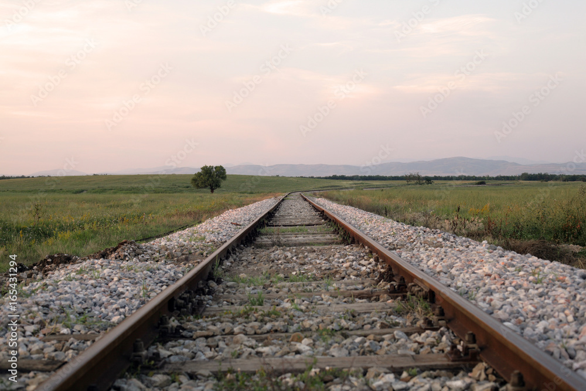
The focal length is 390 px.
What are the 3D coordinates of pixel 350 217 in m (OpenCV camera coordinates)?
(1.68, 0.64, 11.38)

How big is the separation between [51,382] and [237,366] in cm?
96

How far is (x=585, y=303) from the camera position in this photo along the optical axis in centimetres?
286

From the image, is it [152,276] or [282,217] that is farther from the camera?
[282,217]

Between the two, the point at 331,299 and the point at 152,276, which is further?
the point at 152,276

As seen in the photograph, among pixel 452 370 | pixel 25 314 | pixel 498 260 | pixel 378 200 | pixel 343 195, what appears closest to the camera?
pixel 452 370

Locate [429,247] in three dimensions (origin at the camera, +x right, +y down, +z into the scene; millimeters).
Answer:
(2070, 784, 5887)

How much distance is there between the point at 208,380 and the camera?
7.19 feet

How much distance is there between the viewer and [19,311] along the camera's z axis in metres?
3.12

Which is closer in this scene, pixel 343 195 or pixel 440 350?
pixel 440 350

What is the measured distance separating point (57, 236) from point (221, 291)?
6326mm

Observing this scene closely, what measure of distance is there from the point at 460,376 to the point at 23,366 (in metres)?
2.49

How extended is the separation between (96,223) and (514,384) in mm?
10518

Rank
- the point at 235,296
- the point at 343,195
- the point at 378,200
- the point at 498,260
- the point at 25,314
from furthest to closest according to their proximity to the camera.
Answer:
1. the point at 343,195
2. the point at 378,200
3. the point at 498,260
4. the point at 235,296
5. the point at 25,314

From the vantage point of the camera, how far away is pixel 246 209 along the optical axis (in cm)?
1552

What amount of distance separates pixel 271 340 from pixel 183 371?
2.16 feet

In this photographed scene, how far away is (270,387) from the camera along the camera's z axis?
2090 mm

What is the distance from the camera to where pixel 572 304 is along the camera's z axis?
9.27ft

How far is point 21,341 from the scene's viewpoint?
2592 millimetres

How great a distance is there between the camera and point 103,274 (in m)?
4.22

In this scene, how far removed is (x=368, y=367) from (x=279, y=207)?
14.9 metres

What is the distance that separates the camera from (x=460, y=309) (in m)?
2.71

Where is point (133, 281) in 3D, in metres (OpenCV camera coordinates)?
(-1.66, 0.90, 4.05)
